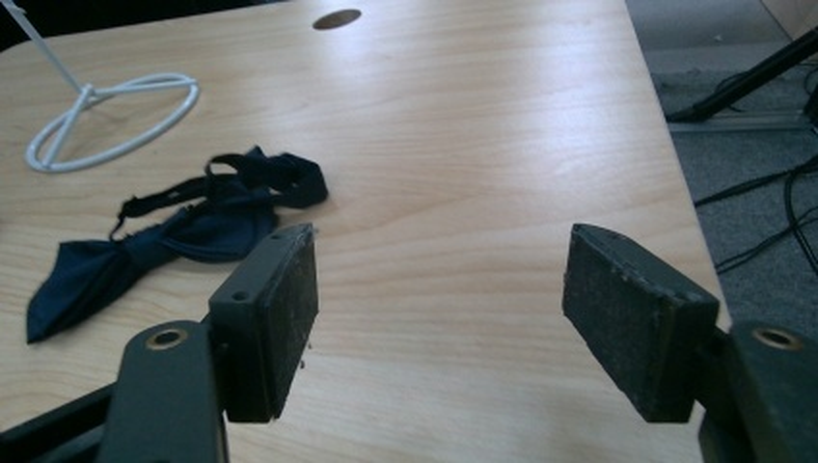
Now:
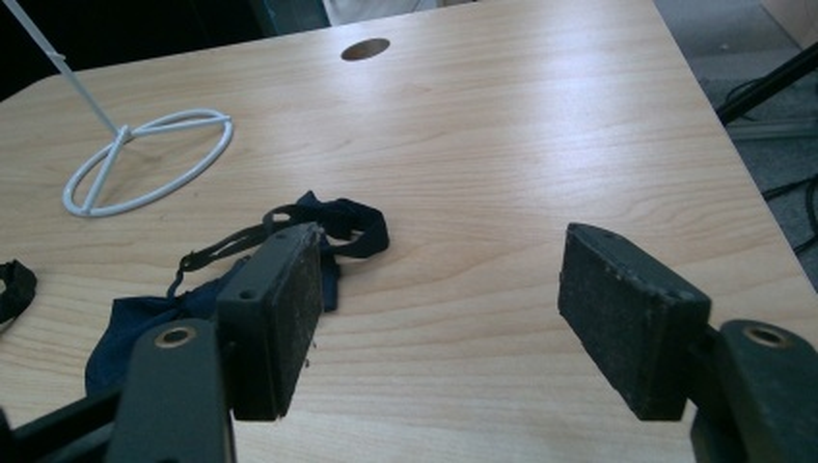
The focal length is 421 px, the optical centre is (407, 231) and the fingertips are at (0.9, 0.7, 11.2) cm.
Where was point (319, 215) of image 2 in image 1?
[263, 168]
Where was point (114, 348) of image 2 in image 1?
[55, 286]
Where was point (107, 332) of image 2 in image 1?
[52, 275]
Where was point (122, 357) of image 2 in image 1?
[62, 295]
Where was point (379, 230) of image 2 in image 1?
[316, 182]
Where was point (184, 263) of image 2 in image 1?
[125, 208]
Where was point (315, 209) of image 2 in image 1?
[260, 163]
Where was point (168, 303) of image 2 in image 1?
[109, 246]
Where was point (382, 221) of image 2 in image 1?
[319, 174]
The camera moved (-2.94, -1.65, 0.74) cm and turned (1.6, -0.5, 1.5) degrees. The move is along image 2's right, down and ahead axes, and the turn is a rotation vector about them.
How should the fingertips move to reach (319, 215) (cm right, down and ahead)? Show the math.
Same point in image 1: (263, 168)
Lens distortion: small
With the camera's turn undone = (263, 168) rotated by (-1.6, 0.5, -1.5) degrees = (266, 184)
Shift in x = 266 - 319 = -53 px
Pixels from centre = 266 - 407 = -141 px
Depth = (focal length * move right - pixels from centre * move ahead) / shift = (421 * (-2.94) - (-141) * 0.74) / (-53) = (-1237.74 - (-104.34)) / (-53) = -1133.4 / (-53) = 21.4 cm
Right of the camera = (x - centre x) * depth / focal length = (319 - 407) * 21.4 / 421 = -4.5 cm
Down from the camera = (y - centre y) * depth / focal length = (215 - 231) * 21.4 / 421 = -0.8 cm
Offset = (right, down, depth) - fingertips = (-4.5, -0.8, 21.4) - (0.9, 0.7, 11.2) = (-5.4, -1.5, 10.2) cm
Between the fingers? no
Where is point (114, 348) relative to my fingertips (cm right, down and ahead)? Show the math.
Same point in image 1: (55, 286)
Lens distortion: small
With the camera's turn undone = (55, 286) rotated by (-1.6, 0.5, -1.5) degrees = (61, 307)
Shift in x = 61 - 114 = -53 px
Pixels from centre = 61 - 407 = -346 px
Depth = (focal length * move right - pixels from centre * move ahead) / shift = (421 * (-2.94) - (-346) * 0.74) / (-53) = (-1237.74 - (-256.04)) / (-53) = -981.7 / (-53) = 18.5 cm
Right of the camera ≈ -13.0 cm
Down from the camera ≈ 5.2 cm
Offset = (right, down, depth) - fingertips = (-13.0, 5.2, 18.5) - (0.9, 0.7, 11.2) = (-13.9, 4.5, 7.3) cm
Between the fingers? no
